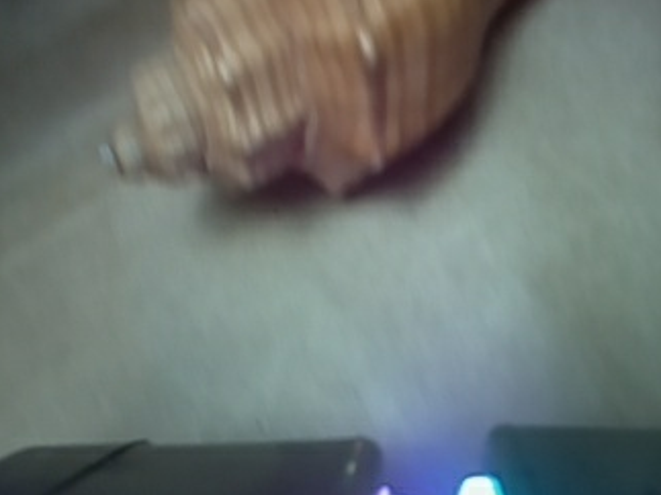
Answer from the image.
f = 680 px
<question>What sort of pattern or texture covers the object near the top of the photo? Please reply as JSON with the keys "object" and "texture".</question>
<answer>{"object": "seashell", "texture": "ridged, with lighter and darker bands and pointed knobs"}</answer>
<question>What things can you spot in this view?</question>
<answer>I can see a seashell, a pale surface, two dark gripper fingers and a small glowing light.</answer>
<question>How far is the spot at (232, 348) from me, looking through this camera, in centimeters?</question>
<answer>8.0 cm</answer>
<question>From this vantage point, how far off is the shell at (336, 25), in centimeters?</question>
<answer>6.2 cm</answer>
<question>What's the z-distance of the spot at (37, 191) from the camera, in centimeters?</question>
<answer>8.7 cm</answer>
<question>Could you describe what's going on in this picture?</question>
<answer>A spiral seashell in orange-brown tones rests on a pale, greyish surface, partly cut off by the top of the frame. Two dark gripper fingers show along the bottom edge, with a bright bluish light glowing between them. The whole picture is rather blurry.</answer>
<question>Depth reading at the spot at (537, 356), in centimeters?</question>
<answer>7.4 cm</answer>
